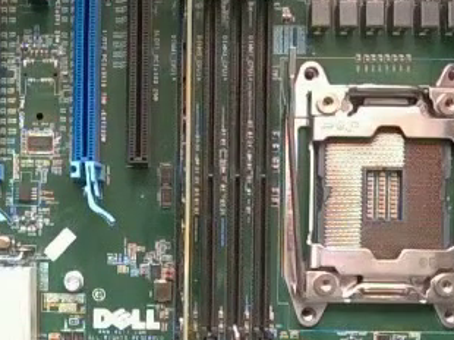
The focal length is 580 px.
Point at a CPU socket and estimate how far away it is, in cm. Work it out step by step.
Position in the image: (382, 160)
Opposite edges: (382, 301), (384, 85)
Size in the image = √((384 − 382)² + (301 − 85)²) = 216 px
Real size ≈ 8.4 cm
Distance = focal length × real size ÷ size in the image = 580 × 8.4 ÷ 216 = 22.6 cm
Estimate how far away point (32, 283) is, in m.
0.227
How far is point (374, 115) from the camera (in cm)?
22.1
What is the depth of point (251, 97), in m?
0.226
